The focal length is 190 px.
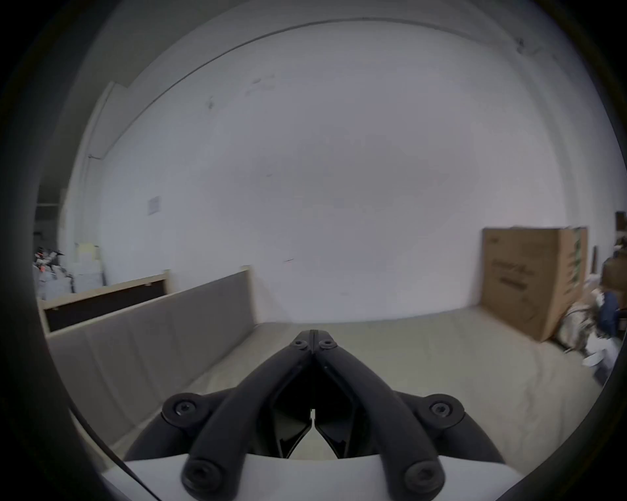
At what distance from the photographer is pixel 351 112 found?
37.58 inches

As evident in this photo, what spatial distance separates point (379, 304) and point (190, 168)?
1748mm

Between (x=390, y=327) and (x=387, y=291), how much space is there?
0.212 meters

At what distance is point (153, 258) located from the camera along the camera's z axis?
1.384 metres

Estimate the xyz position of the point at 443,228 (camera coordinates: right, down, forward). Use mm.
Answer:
(753, -131, 909)

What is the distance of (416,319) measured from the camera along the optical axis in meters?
0.942

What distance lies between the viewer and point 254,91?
1087 millimetres

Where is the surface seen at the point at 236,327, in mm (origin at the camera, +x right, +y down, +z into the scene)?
(-412, 413, 886)

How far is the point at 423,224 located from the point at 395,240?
0.197 m

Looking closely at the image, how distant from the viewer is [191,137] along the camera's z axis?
48.44 inches

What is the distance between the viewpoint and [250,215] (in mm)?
1142

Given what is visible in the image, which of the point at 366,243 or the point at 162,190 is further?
the point at 162,190

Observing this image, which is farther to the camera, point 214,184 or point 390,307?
point 214,184

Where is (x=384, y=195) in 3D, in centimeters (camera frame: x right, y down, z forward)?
(39.5, -30.7, 96.8)

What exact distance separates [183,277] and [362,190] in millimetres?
1509

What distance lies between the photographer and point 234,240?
46.30 inches

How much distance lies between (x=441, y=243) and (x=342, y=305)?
692mm

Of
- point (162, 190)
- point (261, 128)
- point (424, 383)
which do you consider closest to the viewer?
point (424, 383)

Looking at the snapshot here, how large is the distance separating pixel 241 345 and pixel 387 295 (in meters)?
0.862

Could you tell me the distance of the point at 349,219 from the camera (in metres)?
1.021

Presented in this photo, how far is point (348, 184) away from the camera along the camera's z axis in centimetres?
100.6

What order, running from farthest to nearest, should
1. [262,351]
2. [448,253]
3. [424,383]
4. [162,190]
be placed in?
1. [162,190]
2. [448,253]
3. [262,351]
4. [424,383]

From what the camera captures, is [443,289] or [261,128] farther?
[261,128]
